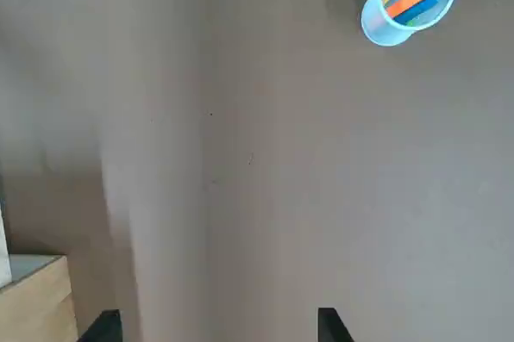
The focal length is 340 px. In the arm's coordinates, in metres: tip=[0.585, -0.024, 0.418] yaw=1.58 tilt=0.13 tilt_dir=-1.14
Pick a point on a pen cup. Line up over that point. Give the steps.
Pen cup: pixel (382, 30)
Going straight down, the gripper lands at: (265, 184)
Error right in the image ~ 0.160 m
Error up in the image ~ 0.220 m
Image right, in the arm's axes = (cos(yaw), sin(yaw)) = (cos(1.58), sin(1.58)) = (-0.009, 1.000)
Image up, in the arm's axes = (-sin(yaw), cos(yaw)) = (-1.000, -0.009)
Move = error right * image right + error up * image up = 0.160 * (-0.009, 1.000) + 0.220 * (-1.000, -0.009) = (-0.221, 0.158) m
Target = tip + move = (0.585, -0.024) + (-0.221, 0.158) = (0.364, 0.134) m
Distance to move = sqrt((-0.221)**2 + 0.158**2) = 0.272 m
Already lined up (within 0.02 m)? 0.272 >= 0.02, so no
